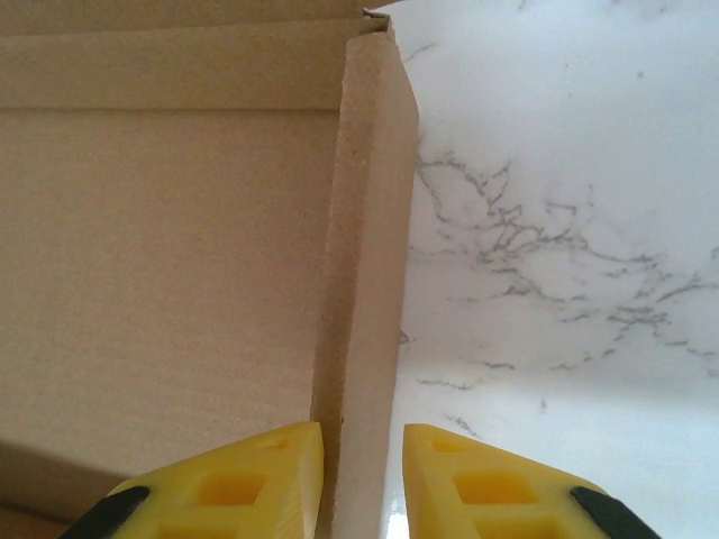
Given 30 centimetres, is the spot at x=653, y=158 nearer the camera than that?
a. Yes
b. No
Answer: a. Yes
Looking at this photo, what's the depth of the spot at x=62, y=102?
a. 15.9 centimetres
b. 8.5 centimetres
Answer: a. 15.9 centimetres
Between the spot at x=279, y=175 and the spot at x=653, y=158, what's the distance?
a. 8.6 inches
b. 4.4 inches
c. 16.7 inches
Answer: b. 4.4 inches
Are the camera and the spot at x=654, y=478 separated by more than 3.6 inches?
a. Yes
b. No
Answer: a. Yes
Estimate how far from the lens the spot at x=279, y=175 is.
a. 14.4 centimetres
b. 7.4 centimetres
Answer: a. 14.4 centimetres
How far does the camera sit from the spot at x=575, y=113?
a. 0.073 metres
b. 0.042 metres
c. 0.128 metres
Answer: c. 0.128 metres
